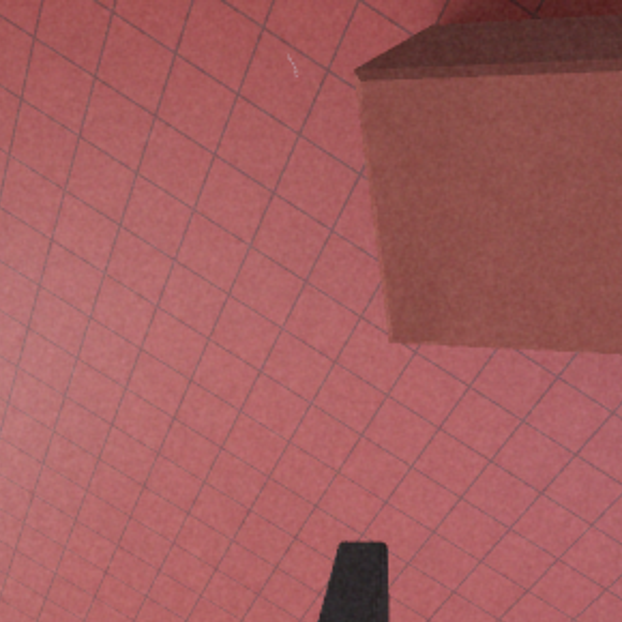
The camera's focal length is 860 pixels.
What lateral and vertical jog brings the TCP onto the line toward the spot at pixel column 142, row 245?
A) left 0.081 m, down 0.038 m B) left 0.081 m, up 0.038 m C) right 0.081 m, down 0.038 m D) right 0.081 m, up 0.038 m
B
What side-to-side motion aligns the claw with the spot at pixel column 3, row 380?
A) left 0.130 m B) right 0.130 m
A
How far must the jaws travel forward to reach the level of the block?
0.010 m
